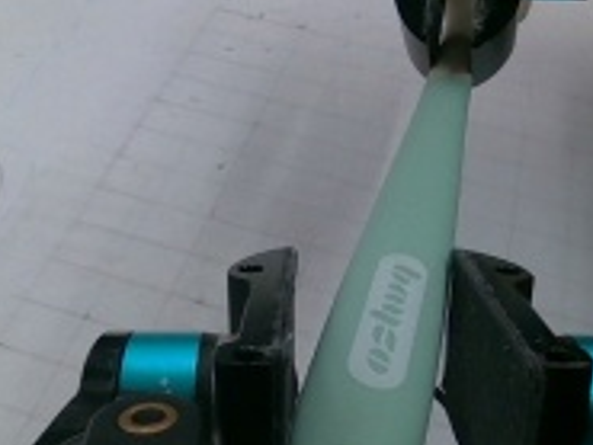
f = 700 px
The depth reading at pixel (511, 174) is 30.9 centimeters.
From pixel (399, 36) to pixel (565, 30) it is 9.6 centimeters.
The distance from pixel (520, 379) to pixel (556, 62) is 32.7 centimeters.
